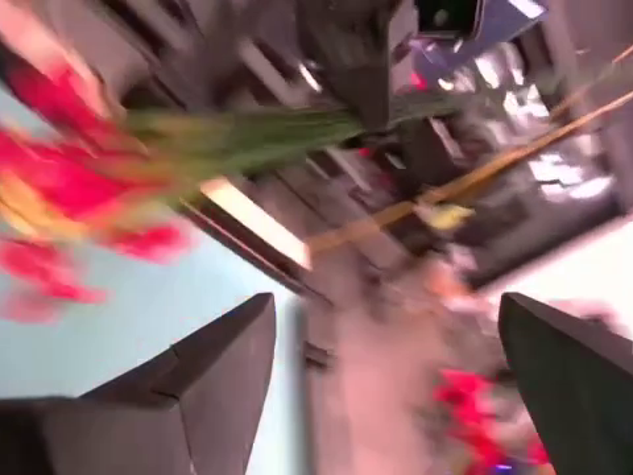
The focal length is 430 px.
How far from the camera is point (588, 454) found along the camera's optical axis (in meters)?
0.069

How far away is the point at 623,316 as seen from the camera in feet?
13.162

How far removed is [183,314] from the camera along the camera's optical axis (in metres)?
0.538

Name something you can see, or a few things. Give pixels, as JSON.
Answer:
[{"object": "red-pink flowers", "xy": [45, 198]}]

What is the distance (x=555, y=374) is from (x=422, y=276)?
16.646ft

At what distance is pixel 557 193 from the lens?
415.8 centimetres

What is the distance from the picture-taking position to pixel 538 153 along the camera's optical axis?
3911 millimetres

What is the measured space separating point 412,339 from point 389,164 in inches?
74.13

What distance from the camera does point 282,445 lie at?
21.46 inches

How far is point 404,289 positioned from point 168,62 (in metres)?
4.076

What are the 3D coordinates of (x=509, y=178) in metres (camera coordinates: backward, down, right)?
(-4.133, -0.590, 1.943)

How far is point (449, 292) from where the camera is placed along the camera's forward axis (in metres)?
5.105

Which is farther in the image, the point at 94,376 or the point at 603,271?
the point at 603,271

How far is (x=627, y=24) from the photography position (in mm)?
3112

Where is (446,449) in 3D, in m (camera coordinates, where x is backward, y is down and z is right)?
(-3.127, 1.594, 0.979)

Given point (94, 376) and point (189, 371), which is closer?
point (189, 371)

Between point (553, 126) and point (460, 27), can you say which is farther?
point (553, 126)

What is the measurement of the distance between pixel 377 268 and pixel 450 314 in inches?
64.62
